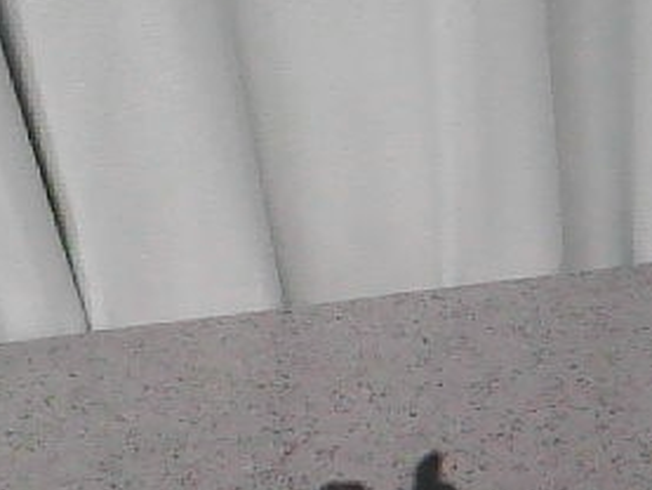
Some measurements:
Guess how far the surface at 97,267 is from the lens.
About 62.0 centimeters.

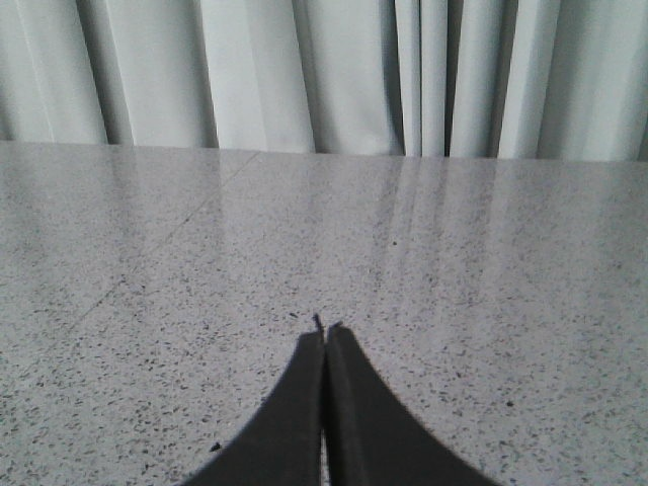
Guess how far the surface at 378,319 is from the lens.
About 29.1 centimeters.

